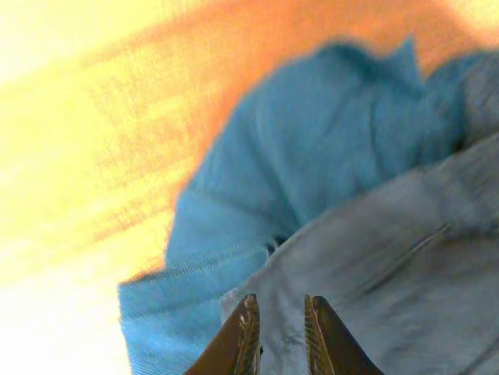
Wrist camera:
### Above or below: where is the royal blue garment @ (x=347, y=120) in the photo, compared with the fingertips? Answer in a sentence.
The royal blue garment @ (x=347, y=120) appears above the fingertips in the photo.

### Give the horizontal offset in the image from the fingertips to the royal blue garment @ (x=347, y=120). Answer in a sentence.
Taken left-right from the claw, the royal blue garment @ (x=347, y=120) is located 3.8 cm to the right.

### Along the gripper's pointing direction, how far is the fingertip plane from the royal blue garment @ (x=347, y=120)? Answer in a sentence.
Ignoring sideways offset, the royal blue garment @ (x=347, y=120) is ahead of the fingertips along the approach axis by 15.2 cm.

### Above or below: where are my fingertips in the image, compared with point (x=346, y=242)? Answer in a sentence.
The fingertips appear below point (x=346, y=242) in the image.

